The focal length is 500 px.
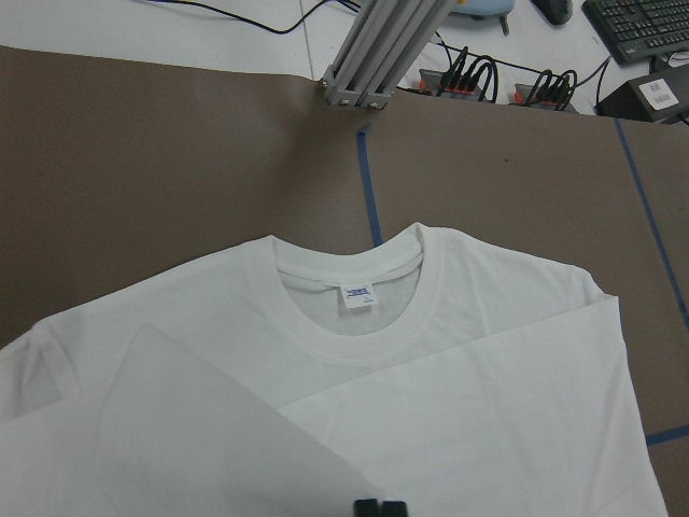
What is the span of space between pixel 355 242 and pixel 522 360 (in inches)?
7.85

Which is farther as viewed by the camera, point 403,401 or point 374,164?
point 374,164

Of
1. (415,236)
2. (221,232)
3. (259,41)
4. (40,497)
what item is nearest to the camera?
(40,497)

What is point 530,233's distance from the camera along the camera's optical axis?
551 millimetres

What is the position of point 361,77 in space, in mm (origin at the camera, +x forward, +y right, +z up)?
(474, 15, 175)

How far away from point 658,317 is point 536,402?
0.222 metres

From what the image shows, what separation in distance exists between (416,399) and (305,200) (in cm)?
20.1

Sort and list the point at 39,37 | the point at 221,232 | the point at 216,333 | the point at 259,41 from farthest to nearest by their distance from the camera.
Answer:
the point at 259,41 > the point at 39,37 > the point at 221,232 > the point at 216,333

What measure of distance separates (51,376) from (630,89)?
881mm

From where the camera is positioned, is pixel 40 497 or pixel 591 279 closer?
pixel 40 497

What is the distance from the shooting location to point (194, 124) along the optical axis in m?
0.445

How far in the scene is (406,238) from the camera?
1.596 feet

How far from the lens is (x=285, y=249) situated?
43.4 centimetres

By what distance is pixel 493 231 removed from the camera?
533 mm

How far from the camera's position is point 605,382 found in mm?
515

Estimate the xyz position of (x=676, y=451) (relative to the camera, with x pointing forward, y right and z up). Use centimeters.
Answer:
(51.8, 34.5, -19.8)

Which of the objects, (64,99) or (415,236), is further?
(415,236)

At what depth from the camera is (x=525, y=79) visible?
0.813 metres

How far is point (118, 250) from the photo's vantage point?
1.253 feet

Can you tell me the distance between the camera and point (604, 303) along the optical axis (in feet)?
1.821

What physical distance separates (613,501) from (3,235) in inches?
22.14

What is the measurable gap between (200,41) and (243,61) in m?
0.055

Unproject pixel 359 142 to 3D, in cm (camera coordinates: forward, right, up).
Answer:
(50.7, 1.4, 12.0)
